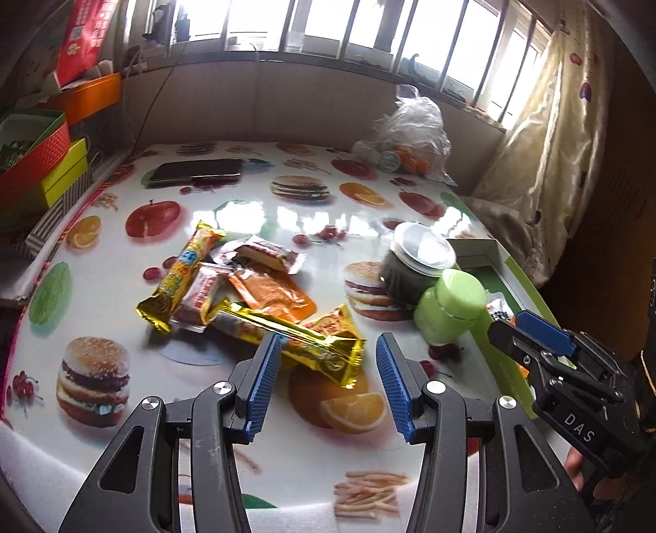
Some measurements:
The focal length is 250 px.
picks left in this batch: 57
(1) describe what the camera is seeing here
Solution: A gripper with blue-padded jaws faces a table with a food-print cover, holding a pile of wrapped snacks, a phone, a green jar and a dark lidded container, with a barred window behind.
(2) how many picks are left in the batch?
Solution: 57 picks
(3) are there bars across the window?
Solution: Yes, the window has bars across it.
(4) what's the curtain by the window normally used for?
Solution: Blocking light and giving privacy
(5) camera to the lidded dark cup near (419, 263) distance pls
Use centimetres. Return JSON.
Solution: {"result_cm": 21.8}
